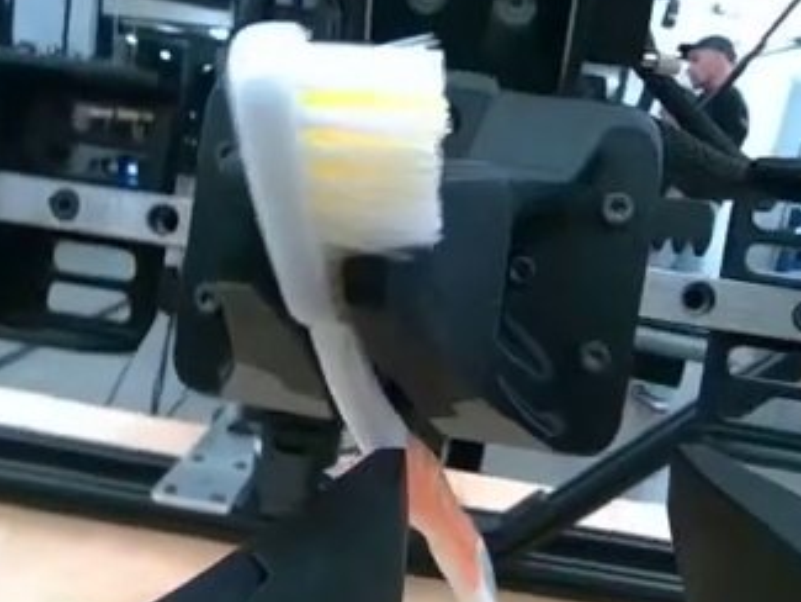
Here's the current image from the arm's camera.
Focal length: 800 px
Prompt: With depth held fixed, what translation aligns the gripper with the brush, in cm?
Response: left 2.0, up 5.1

